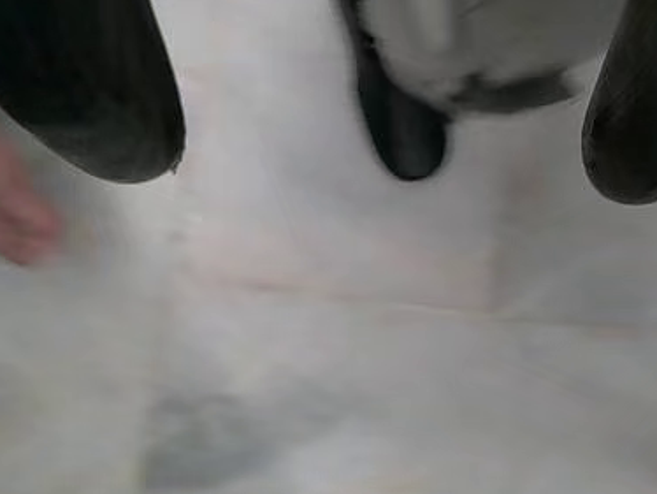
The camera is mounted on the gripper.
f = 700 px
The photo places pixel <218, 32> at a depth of 56.8cm.
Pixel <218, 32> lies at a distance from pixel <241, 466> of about 35.5cm.
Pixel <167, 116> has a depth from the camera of 9.9cm.
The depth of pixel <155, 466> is 57.8cm.
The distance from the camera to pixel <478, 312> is 58.5cm.
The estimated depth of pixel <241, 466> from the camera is 57.9cm.
